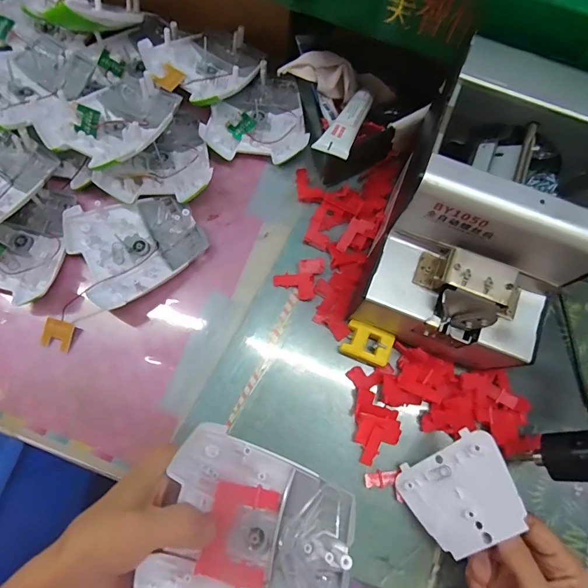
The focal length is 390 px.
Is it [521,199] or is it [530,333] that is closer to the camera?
[521,199]

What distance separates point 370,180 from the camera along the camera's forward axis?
1.207 feet

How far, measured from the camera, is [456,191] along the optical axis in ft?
0.740

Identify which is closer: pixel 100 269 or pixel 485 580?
pixel 485 580

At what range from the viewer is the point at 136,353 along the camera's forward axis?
1.093ft

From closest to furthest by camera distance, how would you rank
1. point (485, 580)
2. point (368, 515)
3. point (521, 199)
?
point (521, 199)
point (485, 580)
point (368, 515)

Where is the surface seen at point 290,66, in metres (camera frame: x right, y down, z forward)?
(-0.003, -0.199, 0.339)

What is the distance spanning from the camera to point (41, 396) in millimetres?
319

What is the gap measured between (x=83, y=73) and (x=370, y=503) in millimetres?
450

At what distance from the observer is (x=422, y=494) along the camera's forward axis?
0.294 m

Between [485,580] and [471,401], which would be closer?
[485,580]

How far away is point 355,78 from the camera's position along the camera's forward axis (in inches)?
14.46

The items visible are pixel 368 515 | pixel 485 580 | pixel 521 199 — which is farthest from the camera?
pixel 368 515

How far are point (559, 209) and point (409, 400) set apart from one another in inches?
7.10

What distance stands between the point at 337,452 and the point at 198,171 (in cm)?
27.5

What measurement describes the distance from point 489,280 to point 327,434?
0.175 meters

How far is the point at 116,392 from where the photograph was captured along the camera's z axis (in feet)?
1.060

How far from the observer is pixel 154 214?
356 mm

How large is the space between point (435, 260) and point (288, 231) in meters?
0.142

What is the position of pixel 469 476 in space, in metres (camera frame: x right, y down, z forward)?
(0.126, 0.131, 0.279)

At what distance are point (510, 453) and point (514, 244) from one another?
0.176 metres

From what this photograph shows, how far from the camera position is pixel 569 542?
308mm

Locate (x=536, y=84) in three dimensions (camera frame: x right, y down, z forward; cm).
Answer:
(15.6, -13.5, 24.9)
